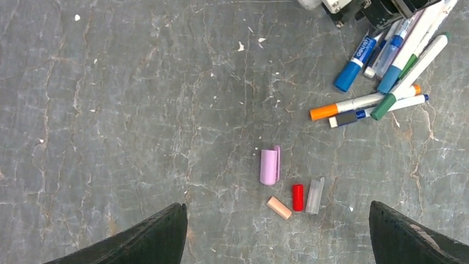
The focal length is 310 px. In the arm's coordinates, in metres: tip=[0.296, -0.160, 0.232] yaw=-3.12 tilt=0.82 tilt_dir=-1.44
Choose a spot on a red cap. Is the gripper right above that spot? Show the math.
Red cap: pixel (297, 186)
Going straight down, the gripper lands at: (299, 172)
Error right in the image ≈ -0.002 m
Error up in the image ≈ -0.016 m
Image right, in the arm's axes = (cos(yaw), sin(yaw)) = (cos(-3.12), sin(-3.12)) = (-1.000, -0.022)
Image up, in the arm's axes = (-sin(yaw), cos(yaw)) = (0.022, -1.000)
Move = error right · image right + error up · image up = -0.002 · (-1.000, -0.022) + (-0.016) · (0.022, -1.000) = (0.002, 0.016) m
Target = tip + move = (0.296, -0.160) + (0.002, 0.016) = (0.298, -0.144) m
Distance to move = √(0.002² + 0.016²) = 0.016 m
Lined up (within 0.02 m)? 0.016 < 0.02, so yes
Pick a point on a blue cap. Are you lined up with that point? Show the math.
Blue cap: pixel (347, 76)
Going straight down, the gripper lands at: (299, 172)
Error right in the image ≈ 0.052 m
Error up in the image ≈ 0.106 m
Image right, in the arm's axes = (cos(yaw), sin(yaw)) = (cos(-3.12), sin(-3.12)) = (-1.000, -0.022)
Image up, in the arm's axes = (-sin(yaw), cos(yaw)) = (0.022, -1.000)
Move = error right · image right + error up · image up = 0.052 · (-1.000, -0.022) + 0.106 · (0.022, -1.000) = (-0.050, -0.107) m
Target = tip + move = (0.296, -0.160) + (-0.050, -0.107) = (0.246, -0.267) m
Distance to move = √((-0.050)² + (-0.107)²) = 0.118 m
Lined up (within 0.02 m)? 0.118 ≥ 0.02, so no
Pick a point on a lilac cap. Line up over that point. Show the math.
Lilac cap: pixel (270, 155)
Going straight down, the gripper lands at: (299, 172)
Error right in the image ≈ -0.032 m
Error up in the image ≈ 0.020 m
Image right, in the arm's axes = (cos(yaw), sin(yaw)) = (cos(-3.12), sin(-3.12)) = (-1.000, -0.022)
Image up, in the arm's axes = (-sin(yaw), cos(yaw)) = (0.022, -1.000)
Move = error right · image right + error up · image up = -0.032 · (-1.000, -0.022) + 0.020 · (0.022, -1.000) = (0.032, -0.019) m
Target = tip + move = (0.296, -0.160) + (0.032, -0.019) = (0.328, -0.179) m
Distance to move = √(0.032² + (-0.019)²) = 0.037 m
Lined up to begin with (within 0.02 m)? 0.037 ≥ 0.02, so no
